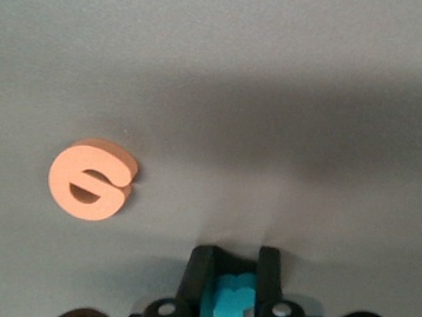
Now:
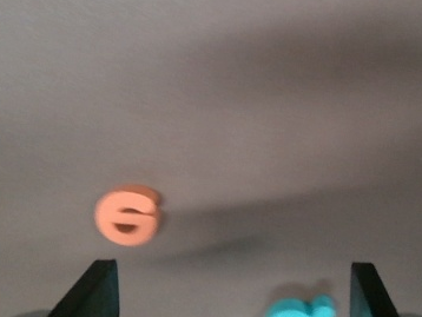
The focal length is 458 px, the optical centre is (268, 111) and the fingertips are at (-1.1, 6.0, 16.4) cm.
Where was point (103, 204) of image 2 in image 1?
[67, 157]
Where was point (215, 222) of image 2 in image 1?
[193, 215]
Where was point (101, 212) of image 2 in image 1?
[62, 166]
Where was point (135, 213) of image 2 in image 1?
[102, 180]
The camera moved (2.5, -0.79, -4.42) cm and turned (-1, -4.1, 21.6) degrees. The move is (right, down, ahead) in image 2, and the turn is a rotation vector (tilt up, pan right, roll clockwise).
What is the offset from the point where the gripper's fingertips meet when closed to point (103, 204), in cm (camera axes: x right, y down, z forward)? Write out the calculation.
Same point in image 1: (67, 157)
Lens distortion: small
With the camera's turn undone = (67, 157) rotated by (1, 4.1, -21.6) degrees = (133, 211)
Shift in x = 133 - 103 = 30 px
Pixels from centre = 133 - 268 = -135 px
Depth = (focal length × move right - pixels from centre × move ahead) / shift = (458 × 2.5 - (-135) × (-4.42)) / 30 = (1145 - 596.7) / 30 = 548.3 / 30 = 18.3 cm
Right of the camera = (x - centre x) × depth / focal length = (103 - 268) × 18.3 / 458 = -6.6 cm
Down from the camera = (y - centre y) × depth / focal length = (204 - 111) × 18.3 / 458 = 3.7 cm
Offset = (right, down, depth) - fingertips = (-6.6, 3.7, 18.3) - (-1.1, 6.0, 16.4) = (-5.5, -2.3, 1.9) cm
Would closing now pinch that exact spot? no
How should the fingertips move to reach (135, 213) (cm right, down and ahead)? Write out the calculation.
Same point in image 1: (102, 180)
Lens distortion: small
With the camera's turn undone = (102, 180) rotated by (1, 4.1, -21.6) degrees = (172, 220)
Shift in x = 172 - 135 = 37 px
Pixels from centre = 172 - 268 = -96 px
Depth = (focal length × move right - pixels from centre × move ahead) / shift = (458 × 2.5 - (-96) × (-4.42)) / 37 = (1145 - 424.32) / 37 = 720.68 / 37 = 19.5 cm
Right of the camera = (x - centre x) × depth / focal length = (135 - 268) × 19.5 / 458 = -5.7 cm
Down from the camera = (y - centre y) × depth / focal length = (213 - 111) × 19.5 / 458 = 4.3 cm
Offset = (right, down, depth) - fingertips = (-5.7, 4.3, 19.5) - (-1.1, 6.0, 16.4) = (-4.6, -1.7, 3.1) cm
Would closing now pinch that exact spot? no
